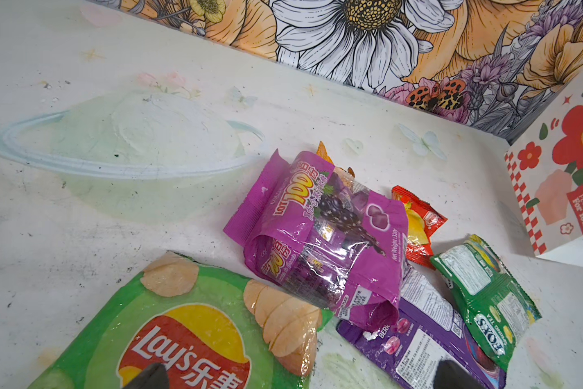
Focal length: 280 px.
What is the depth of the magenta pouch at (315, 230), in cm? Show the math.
Actual size ~ 16.2 cm
Opposite edges: (248, 193), (401, 279)
Apparent size = sqrt((401 - 248)**2 + (279 - 193)**2) = 176 px
Depth = focal length * actual size / apparent size = 280 * 16.2 / 176 = 25.8 cm
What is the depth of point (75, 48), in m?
0.352
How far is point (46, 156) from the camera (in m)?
0.263
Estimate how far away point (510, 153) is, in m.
0.515
